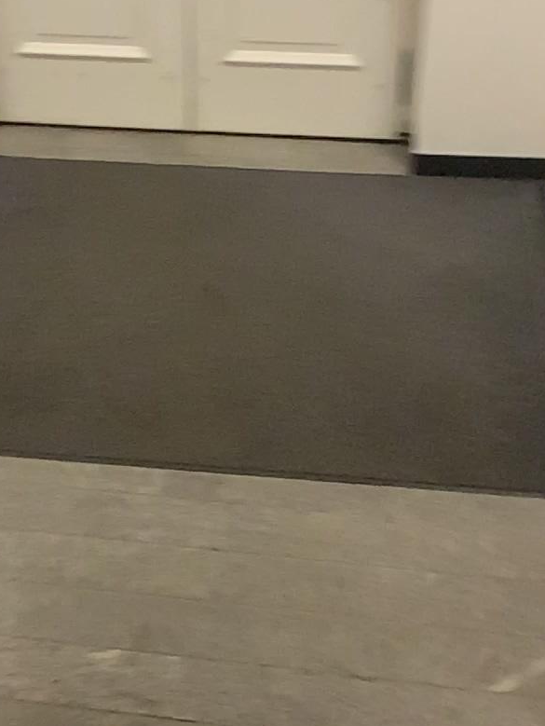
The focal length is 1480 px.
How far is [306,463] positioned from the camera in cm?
424

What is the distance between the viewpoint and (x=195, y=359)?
4.71 meters

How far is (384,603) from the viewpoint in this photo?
3779 millimetres

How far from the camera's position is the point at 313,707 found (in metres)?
3.47

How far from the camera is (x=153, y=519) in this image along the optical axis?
404 centimetres

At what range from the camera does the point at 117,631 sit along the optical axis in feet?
12.0

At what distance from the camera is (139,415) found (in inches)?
175

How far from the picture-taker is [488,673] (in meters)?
3.58
